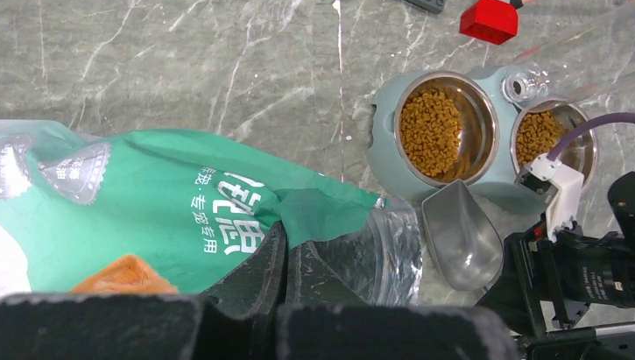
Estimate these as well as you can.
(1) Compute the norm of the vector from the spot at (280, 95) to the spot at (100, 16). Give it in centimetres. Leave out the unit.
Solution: 20.2
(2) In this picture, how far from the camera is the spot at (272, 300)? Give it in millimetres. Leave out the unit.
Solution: 77
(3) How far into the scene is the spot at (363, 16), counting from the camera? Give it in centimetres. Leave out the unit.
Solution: 46.8
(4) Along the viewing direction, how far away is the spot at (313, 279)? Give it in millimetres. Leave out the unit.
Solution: 89
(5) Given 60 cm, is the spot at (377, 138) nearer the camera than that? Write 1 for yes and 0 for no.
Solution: 1
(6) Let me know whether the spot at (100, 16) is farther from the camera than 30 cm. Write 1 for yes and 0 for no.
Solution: 1
